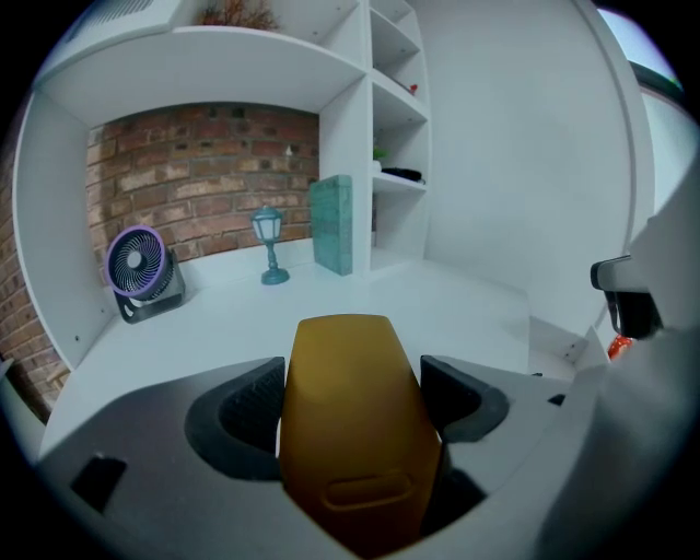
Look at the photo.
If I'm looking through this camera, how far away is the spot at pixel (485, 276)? 55.8 centimeters
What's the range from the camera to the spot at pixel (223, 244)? 43.3 centimeters
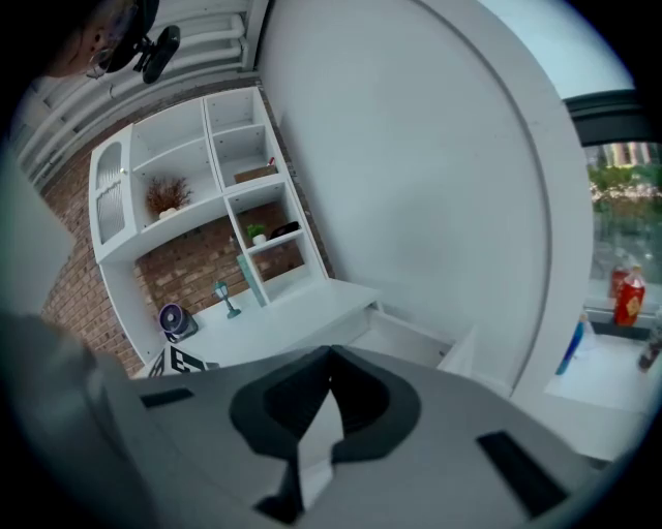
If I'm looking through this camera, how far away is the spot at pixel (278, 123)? 88.5 centimeters
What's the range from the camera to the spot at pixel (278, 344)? 33.2 centimeters
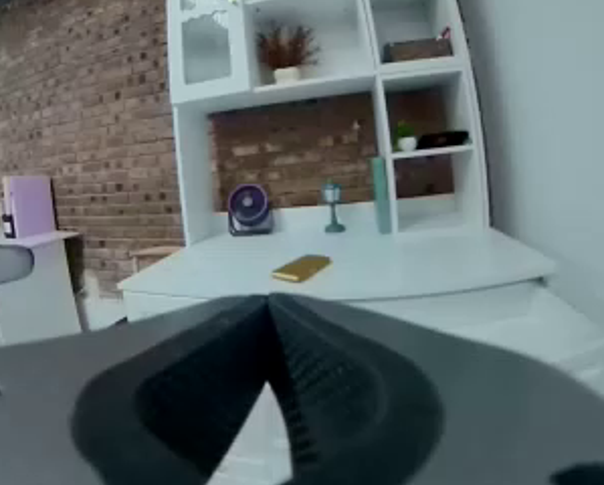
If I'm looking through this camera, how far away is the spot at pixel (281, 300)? 11.0 centimeters
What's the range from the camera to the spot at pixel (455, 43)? 77.0 centimeters
